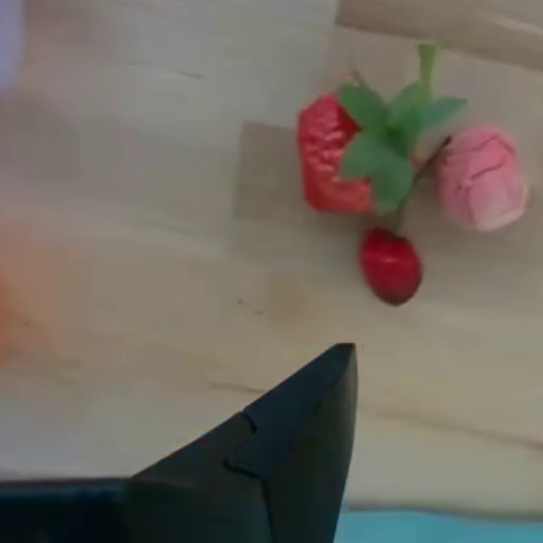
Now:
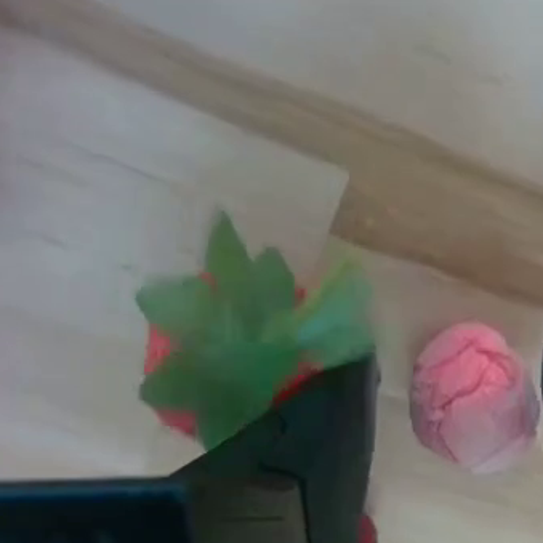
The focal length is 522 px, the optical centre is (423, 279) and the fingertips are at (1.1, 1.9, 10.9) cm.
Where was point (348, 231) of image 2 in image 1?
[349, 19]
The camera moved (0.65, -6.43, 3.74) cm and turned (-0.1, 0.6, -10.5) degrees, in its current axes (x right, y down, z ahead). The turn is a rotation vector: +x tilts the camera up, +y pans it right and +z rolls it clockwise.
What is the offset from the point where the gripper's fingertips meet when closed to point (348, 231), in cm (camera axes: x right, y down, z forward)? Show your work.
Same point in image 1: (349, 19)
Lens distortion: small
Corrected for the turn = (349, 19) rotated by (0.1, -0.6, 10.5) degrees = (392, 8)
Shift in y = 8 - 231 = -223 px
Pixels from centre = 8 - 279 = -271 px
Depth = (focal length * move down - pixels from centre * move ahead) / shift = (522 * (-6.43) - (-271) * 3.74) / (-223) = (-3356.46 - (-1013.54)) / (-223) = -2342.92 / (-223) = 10.5 cm
Right of the camera = (x - centre x) * depth / focal length = (348 - 423) * 10.5 / 522 = -1.5 cm
Down from the camera = (y - centre y) * depth / focal length = (231 - 279) * 10.5 / 522 = -1.0 cm
From the fingertips = (right, down, depth) - fingertips = (-1.5, -1.0, 10.5) - (1.1, 1.9, 10.9) = (-2.6, -2.9, -0.4) cm
Between the fingers? no
